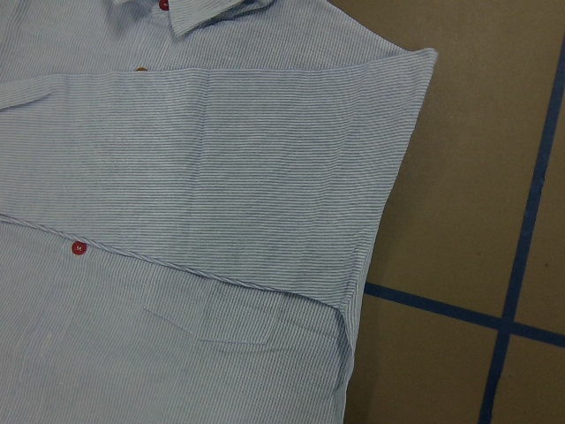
### please estimate depth for the spot at pixel 410,15
Answer in a sentence.
Its depth is about 36.9 centimetres.

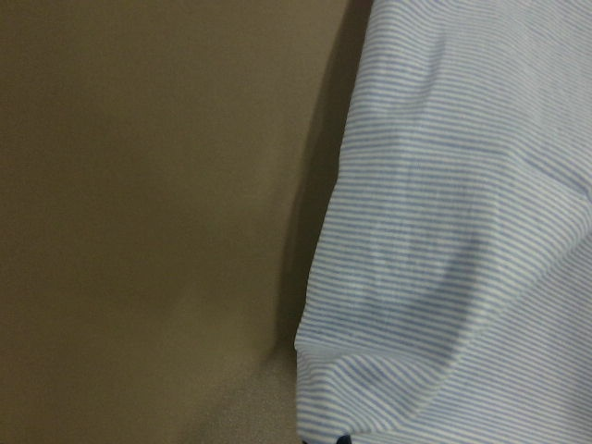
### please estimate depth for the spot at pixel 568,388
Answer in a sentence.
Its depth is about 19.5 centimetres.

